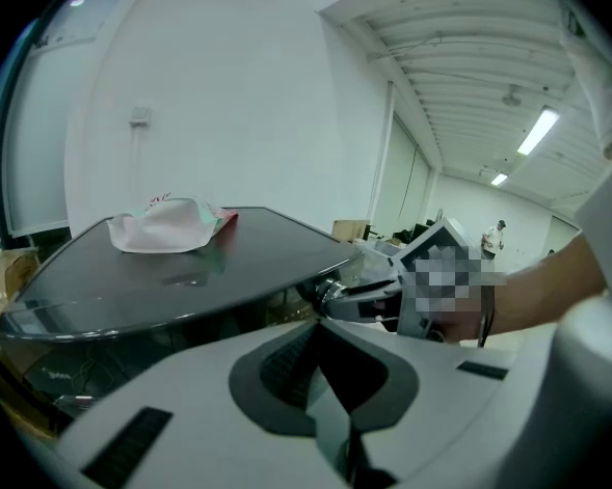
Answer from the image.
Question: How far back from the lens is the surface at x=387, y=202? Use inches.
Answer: Roughly 89.0 inches

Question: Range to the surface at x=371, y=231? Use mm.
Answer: Roughly 1741 millimeters

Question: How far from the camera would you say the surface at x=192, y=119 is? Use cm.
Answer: Roughly 50.8 centimeters

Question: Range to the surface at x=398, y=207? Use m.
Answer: Roughly 2.637 meters

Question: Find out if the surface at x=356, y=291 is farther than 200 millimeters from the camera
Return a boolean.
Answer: True

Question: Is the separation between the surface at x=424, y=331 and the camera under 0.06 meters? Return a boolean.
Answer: False

